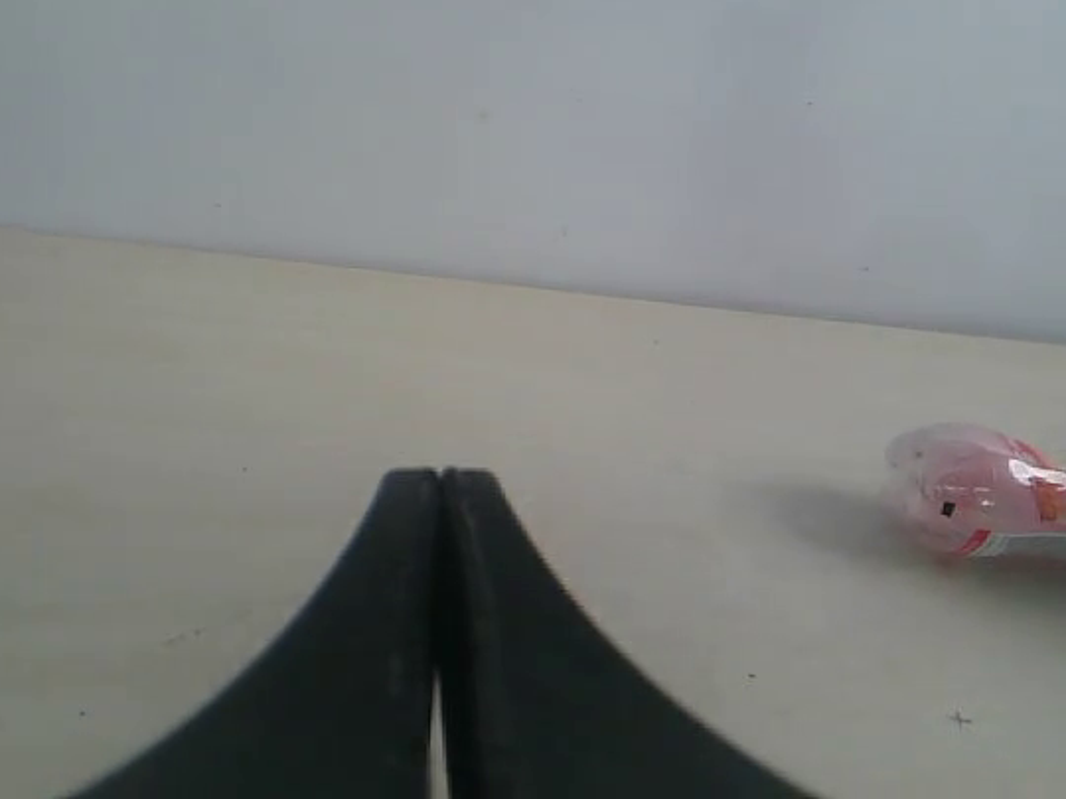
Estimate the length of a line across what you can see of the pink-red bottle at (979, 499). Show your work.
True span: about 6.4 cm
Endpoints: (978, 556), (982, 429)
Span in the image = sqrt((982 - 978)^2 + (556 - 429)^2) = 127 px
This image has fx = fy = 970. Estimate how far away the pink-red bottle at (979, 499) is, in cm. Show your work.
Depth = focal length * true span / span in the image = 970 * 6.4 / 127 = 48.9 cm
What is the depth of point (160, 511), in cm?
43.4
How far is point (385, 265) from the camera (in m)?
0.712
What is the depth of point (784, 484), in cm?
54.5
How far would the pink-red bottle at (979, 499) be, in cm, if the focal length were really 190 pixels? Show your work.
Depth = focal length * true span / span in the image = 190 * 6.4 / 127 = 9.6 cm
